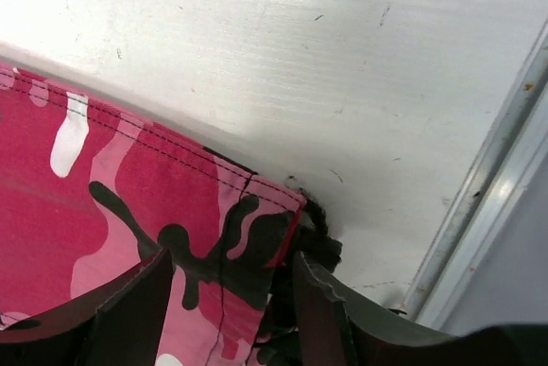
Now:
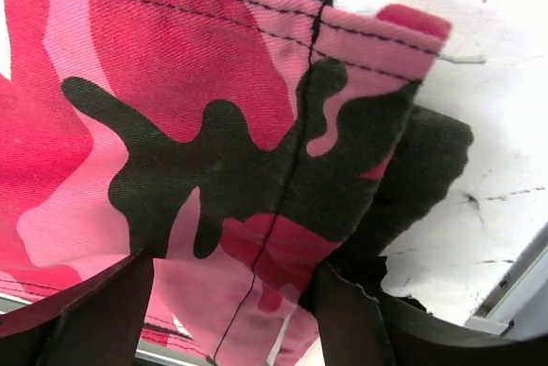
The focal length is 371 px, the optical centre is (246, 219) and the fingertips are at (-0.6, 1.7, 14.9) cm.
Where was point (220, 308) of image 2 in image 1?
[197, 355]
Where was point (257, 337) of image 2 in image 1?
out of view
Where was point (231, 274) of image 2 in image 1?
[204, 330]
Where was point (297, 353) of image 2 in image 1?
out of view
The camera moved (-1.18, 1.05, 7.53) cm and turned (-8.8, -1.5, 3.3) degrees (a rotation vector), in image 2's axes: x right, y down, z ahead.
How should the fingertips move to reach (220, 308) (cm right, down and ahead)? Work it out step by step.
In image 1: (197, 355)
Lens distortion: too large to triangulate
Estimated depth ≈ 15.5 cm
Right of the camera = (x - centre x) * depth / focal length = (220 - 246) * 15.5 / 371 = -1.1 cm
Down from the camera = (y - centre y) * depth / focal length = (308 - 219) * 15.5 / 371 = 3.7 cm
From the fingertips = (right, down, depth) - fingertips = (-1.1, 3.7, 15.5) - (-0.6, 1.7, 14.9) = (-0.5, 2.0, 0.6) cm
Between the fingers? maybe
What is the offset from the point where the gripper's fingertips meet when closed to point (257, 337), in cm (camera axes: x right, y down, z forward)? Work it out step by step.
In image 1: out of view, so can't triangulate
Estimated depth ≈ 16.0 cm
Right of the camera = (x - centre x) * depth / focal length = (257 - 246) * 16.0 / 371 = 0.5 cm
Down from the camera = (y - centre y) * depth / focal length = (337 - 219) * 16.0 / 371 = 5.1 cm
From the fingertips = (right, down, depth) - fingertips = (0.5, 5.1, 16.0) - (-0.6, 1.7, 14.9) = (1.1, 3.4, 1.1) cm
Between the fingers? no
